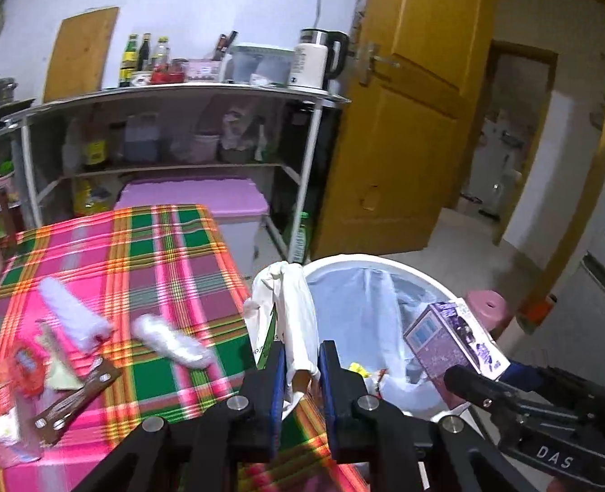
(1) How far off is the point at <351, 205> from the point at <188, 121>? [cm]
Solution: Best guess: 82.8cm.
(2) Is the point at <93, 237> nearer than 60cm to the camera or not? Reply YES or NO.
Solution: YES
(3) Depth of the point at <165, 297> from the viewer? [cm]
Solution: Estimated at 25.4cm.
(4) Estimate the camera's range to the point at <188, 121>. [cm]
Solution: Estimated at 109.3cm.
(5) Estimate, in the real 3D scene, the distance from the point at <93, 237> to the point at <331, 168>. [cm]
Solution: Roughly 90.0cm.
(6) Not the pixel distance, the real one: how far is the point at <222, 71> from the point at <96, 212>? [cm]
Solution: Roughly 81.7cm.
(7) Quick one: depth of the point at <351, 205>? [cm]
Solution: 117.2cm or so.
